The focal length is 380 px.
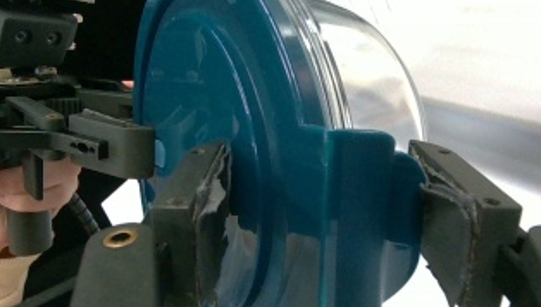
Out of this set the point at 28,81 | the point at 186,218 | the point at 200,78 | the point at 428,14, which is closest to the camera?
the point at 186,218

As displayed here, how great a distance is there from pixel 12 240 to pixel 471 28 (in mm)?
424

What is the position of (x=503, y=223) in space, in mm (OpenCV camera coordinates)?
(42, 13, 66)

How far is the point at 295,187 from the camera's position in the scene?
0.263 ft

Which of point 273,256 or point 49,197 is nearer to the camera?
point 273,256

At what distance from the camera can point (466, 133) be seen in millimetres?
295

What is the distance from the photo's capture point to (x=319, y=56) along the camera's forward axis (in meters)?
0.086

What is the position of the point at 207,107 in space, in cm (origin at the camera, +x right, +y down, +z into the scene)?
(-2.0, -1.4, 11.8)

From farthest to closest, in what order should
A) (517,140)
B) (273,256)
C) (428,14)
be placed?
(428,14), (517,140), (273,256)

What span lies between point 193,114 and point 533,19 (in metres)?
0.341

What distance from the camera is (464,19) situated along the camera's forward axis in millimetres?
371

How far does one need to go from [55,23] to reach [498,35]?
0.356 m

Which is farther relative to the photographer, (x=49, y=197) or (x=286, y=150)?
(x=49, y=197)

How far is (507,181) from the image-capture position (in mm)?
253

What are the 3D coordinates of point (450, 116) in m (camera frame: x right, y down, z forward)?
(0.155, -0.032, 0.314)

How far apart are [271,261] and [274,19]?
58 millimetres

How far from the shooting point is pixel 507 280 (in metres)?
0.066

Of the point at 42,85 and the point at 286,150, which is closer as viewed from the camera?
the point at 286,150

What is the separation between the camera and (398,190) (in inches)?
3.21

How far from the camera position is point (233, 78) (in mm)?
96

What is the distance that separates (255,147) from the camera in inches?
3.46

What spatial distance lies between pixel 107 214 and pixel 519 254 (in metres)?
0.497
